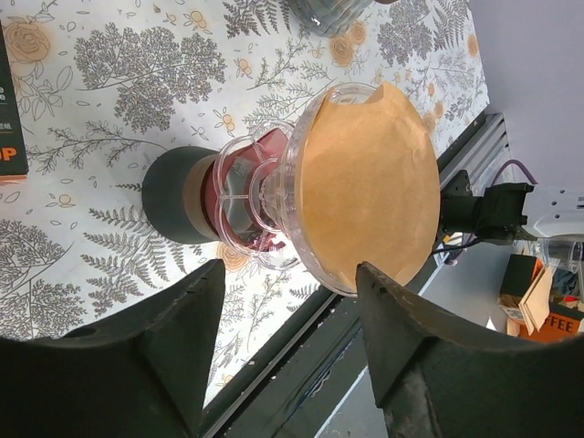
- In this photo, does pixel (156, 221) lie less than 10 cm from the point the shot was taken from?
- No.
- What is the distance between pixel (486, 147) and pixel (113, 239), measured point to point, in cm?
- Around 71.8 cm.
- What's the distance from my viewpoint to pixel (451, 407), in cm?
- Around 6.2 cm.
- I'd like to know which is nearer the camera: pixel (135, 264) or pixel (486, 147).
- Pixel (135, 264).
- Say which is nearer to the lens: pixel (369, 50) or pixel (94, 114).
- Pixel (94, 114).
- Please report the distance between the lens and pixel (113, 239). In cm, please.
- Around 29.9 cm.
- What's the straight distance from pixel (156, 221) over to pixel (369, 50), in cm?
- Around 36.8 cm.
